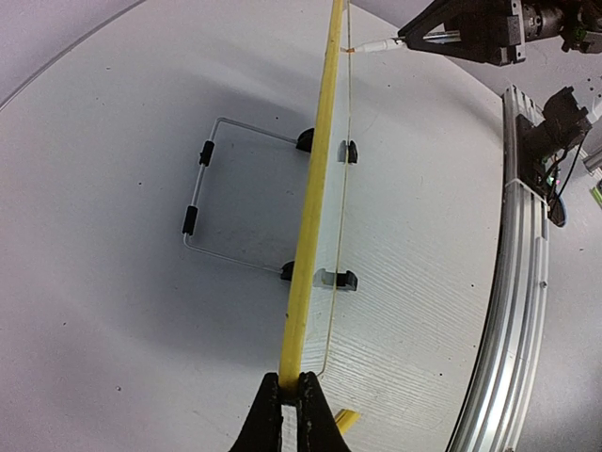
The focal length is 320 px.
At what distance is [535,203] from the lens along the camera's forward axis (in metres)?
0.434

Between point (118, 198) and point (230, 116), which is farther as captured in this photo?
point (230, 116)

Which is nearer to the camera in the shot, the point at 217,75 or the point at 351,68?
the point at 217,75

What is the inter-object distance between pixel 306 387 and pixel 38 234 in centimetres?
32.7

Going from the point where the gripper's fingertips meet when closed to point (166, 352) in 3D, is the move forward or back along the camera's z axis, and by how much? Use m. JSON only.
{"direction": "forward", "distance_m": 0.159}

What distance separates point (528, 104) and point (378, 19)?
388mm

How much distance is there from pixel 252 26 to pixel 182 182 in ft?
1.037

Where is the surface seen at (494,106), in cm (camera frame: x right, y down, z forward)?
(41.8, -23.5, 54.7)

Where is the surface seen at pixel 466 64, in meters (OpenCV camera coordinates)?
(0.385, -0.346, 0.584)

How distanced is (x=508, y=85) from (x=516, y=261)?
0.450 metres

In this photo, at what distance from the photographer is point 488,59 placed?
226 mm

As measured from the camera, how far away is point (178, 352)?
256 millimetres

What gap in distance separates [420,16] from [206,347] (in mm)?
354

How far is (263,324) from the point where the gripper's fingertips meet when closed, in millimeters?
197

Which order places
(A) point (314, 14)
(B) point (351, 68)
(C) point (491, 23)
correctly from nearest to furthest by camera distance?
(C) point (491, 23) < (B) point (351, 68) < (A) point (314, 14)

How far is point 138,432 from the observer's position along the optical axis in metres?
0.216

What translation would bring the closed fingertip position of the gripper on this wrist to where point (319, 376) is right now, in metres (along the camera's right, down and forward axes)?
(0.024, 0.093, 0.180)

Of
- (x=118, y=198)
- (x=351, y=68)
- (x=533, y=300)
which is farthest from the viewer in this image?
(x=351, y=68)

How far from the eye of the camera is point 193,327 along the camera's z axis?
0.268 meters

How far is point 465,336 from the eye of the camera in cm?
32.4

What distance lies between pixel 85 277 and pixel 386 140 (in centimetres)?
39.6

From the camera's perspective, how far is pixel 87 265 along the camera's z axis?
0.869ft

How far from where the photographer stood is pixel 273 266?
1.016 feet

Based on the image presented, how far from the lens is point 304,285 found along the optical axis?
3.50 inches

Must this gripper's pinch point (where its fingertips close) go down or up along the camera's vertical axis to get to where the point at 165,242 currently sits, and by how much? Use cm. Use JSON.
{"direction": "up", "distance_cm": 3.0}

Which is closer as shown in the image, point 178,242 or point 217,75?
point 178,242

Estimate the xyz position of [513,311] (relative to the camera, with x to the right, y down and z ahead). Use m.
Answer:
(0.290, 0.120, 0.341)
